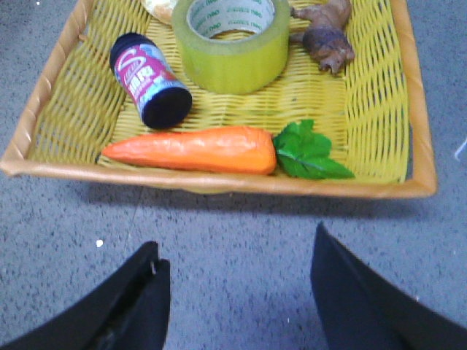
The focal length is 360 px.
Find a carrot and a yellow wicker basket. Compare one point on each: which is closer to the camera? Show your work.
Carrot: pixel (224, 149), depth: about 27.2 cm
Yellow wicker basket: pixel (368, 109), depth: about 30.9 cm
Compare the depths: 27.2 < 30.9
Closer: carrot
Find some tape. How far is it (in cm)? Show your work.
Position in the image: (241, 65)
Edges: (177, 47), (287, 47)
Span in the image = 287 - 177 = 110 px
Physical span: about 10.3 cm
Depth = focal length * physical span / span in the image = 360 * 10.3 / 110 = 33.7 cm
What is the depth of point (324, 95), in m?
0.35
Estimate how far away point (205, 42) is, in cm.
31.6
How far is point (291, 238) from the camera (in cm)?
28.2
